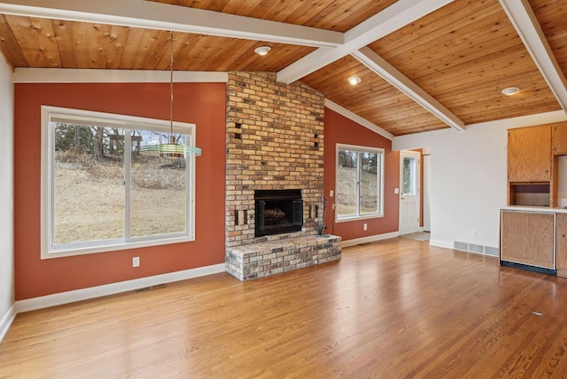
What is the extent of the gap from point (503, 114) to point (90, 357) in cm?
636

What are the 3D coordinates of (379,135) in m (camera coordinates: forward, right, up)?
(6.74, 2.17, 1.23)

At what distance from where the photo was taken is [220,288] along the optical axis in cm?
375

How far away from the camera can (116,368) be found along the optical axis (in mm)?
2146

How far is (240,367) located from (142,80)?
337cm

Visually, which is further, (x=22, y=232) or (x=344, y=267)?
(x=344, y=267)

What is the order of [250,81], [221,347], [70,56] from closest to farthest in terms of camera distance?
[221,347] → [70,56] → [250,81]

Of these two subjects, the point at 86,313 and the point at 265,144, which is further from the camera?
the point at 265,144

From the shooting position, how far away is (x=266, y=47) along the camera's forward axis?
3533mm

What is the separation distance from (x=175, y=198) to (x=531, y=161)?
17.7ft

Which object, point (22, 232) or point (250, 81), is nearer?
point (22, 232)

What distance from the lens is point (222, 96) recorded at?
171 inches

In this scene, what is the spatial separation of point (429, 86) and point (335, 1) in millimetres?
2520

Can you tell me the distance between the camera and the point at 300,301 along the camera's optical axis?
3.32 metres

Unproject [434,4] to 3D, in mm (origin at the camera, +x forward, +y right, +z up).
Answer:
(2722, 1382, 1696)

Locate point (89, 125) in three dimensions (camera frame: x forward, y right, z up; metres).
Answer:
(3.46, -2.24, 0.74)

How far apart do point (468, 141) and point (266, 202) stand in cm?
404

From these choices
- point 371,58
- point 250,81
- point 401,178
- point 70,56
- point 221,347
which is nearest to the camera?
point 221,347

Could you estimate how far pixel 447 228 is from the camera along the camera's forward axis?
6053mm

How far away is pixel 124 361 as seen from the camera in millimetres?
2232

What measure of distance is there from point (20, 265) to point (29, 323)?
2.01 ft

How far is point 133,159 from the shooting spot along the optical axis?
380 cm

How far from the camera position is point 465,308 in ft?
10.2
